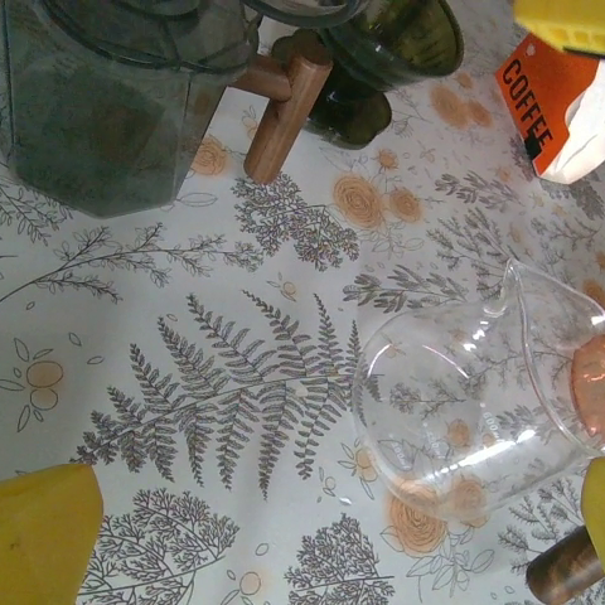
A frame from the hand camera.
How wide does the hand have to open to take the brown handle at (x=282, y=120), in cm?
1.9 centimetres
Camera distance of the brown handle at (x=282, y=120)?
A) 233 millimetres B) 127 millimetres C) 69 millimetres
A
